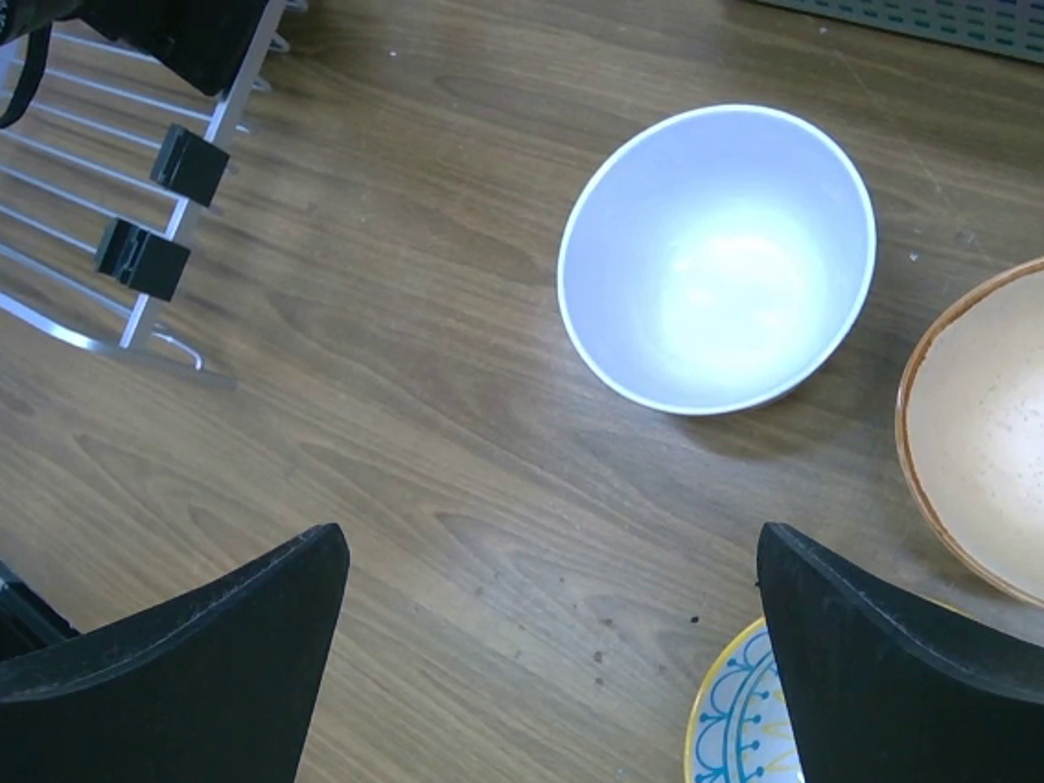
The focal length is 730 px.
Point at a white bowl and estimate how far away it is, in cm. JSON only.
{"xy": [717, 249], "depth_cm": 31.3}
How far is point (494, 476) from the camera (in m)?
0.356
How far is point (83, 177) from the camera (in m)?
0.508
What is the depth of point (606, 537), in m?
0.330
